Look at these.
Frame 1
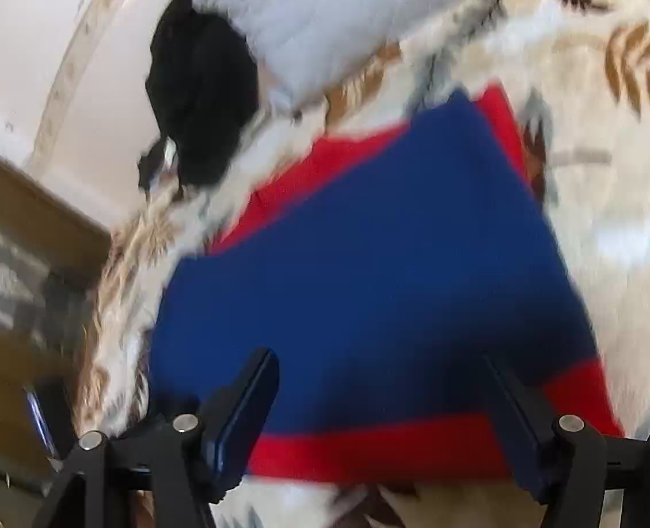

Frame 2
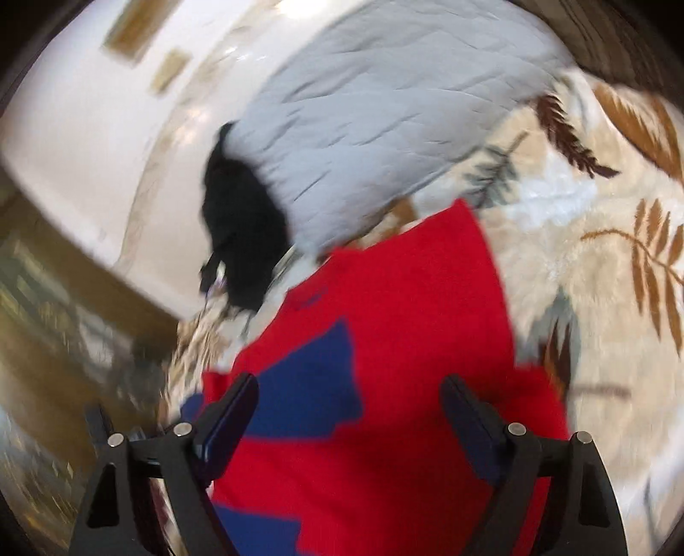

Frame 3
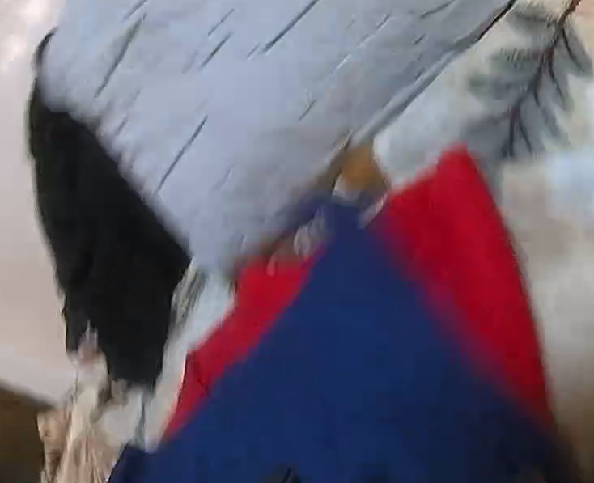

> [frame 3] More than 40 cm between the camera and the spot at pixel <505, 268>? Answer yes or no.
No
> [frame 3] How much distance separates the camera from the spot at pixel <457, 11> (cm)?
About 24.7 cm.
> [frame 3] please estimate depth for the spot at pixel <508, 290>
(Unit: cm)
The spot at pixel <508, 290> sits about 15.8 cm away.
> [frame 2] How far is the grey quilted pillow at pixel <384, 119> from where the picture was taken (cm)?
Around 27.0 cm.
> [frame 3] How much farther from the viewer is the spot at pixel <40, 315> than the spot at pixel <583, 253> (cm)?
By about 103.9 cm.
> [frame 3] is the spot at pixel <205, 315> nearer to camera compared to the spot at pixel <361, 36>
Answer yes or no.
No
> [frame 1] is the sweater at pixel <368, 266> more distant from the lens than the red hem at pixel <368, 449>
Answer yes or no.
Yes
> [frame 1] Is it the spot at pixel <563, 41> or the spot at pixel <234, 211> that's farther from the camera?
The spot at pixel <234, 211> is further away.
